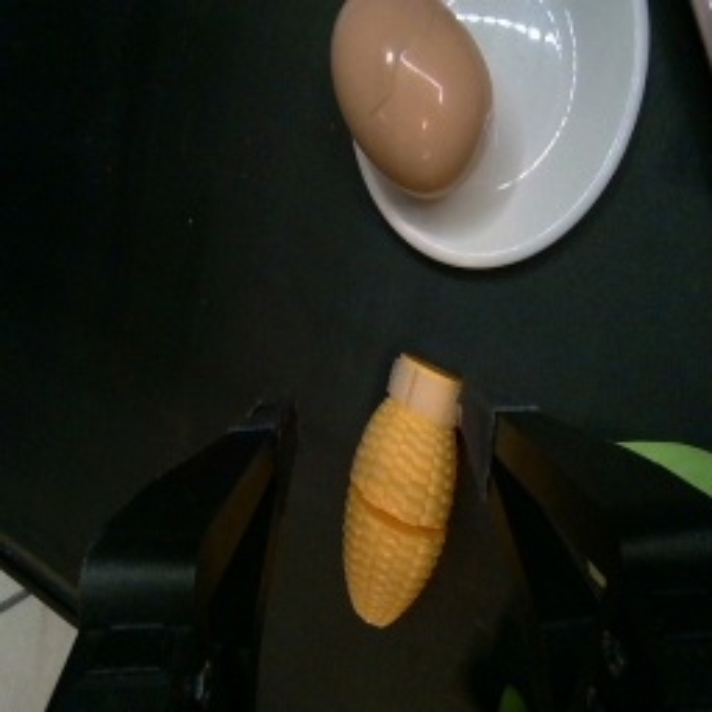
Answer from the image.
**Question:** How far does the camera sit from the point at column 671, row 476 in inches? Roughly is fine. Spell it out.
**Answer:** Three inches

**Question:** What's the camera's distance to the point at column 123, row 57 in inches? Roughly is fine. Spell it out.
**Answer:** Eight inches

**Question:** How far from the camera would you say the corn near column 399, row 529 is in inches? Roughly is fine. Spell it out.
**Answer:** Seven inches

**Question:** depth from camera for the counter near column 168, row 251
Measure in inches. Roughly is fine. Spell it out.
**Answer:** Eight inches

